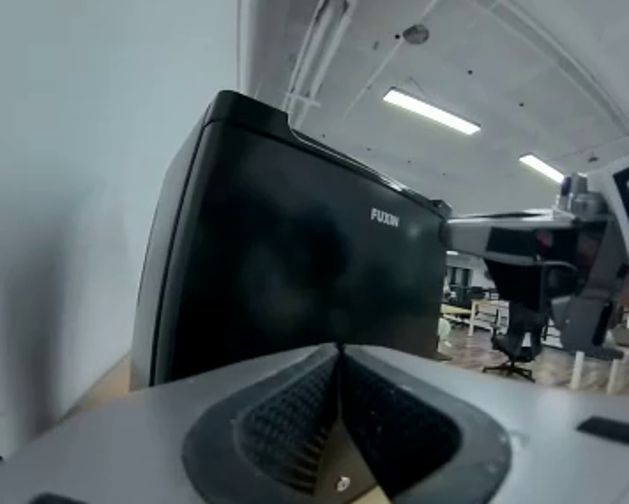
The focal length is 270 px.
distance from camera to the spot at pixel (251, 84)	227.9 centimeters
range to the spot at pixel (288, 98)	264.1 centimeters
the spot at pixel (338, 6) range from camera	143.5 centimeters
